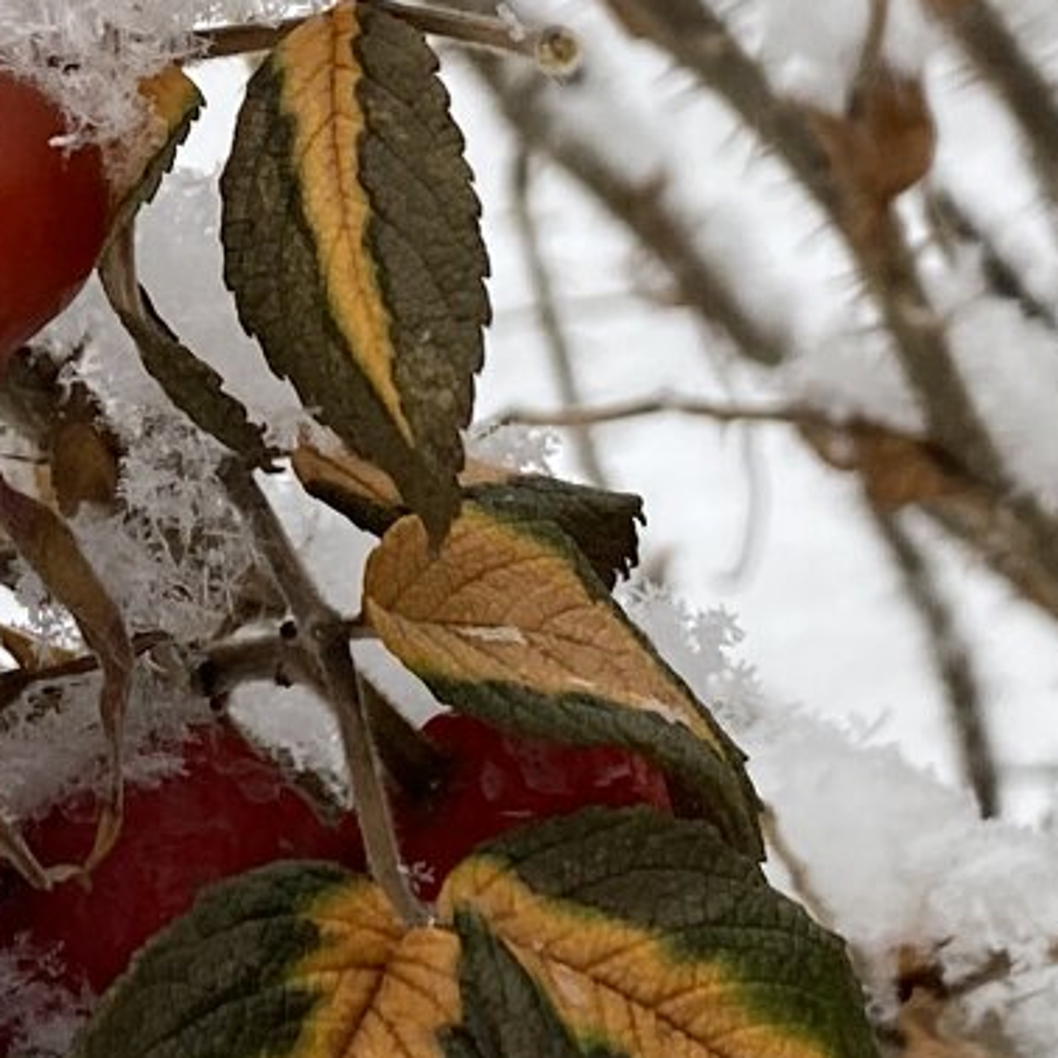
How far is point (421, 331) from where the picture was taken? Report lengths in centimetres. Digits only.

17.5

distance camera the thorny stem at (334, 687)
Report lengths in centimetres. Digits only.

19.0

Work out how far point (614, 1020) is from the camera's viewpoint. Report lengths in centimetres. Digits only.

17.9

is the camera less than 30cm away from point (275, 1017)
Reply YES or NO.

YES.

Say the depth of point (208, 1009). Report lengths in centimetres. Digits only.

18.0

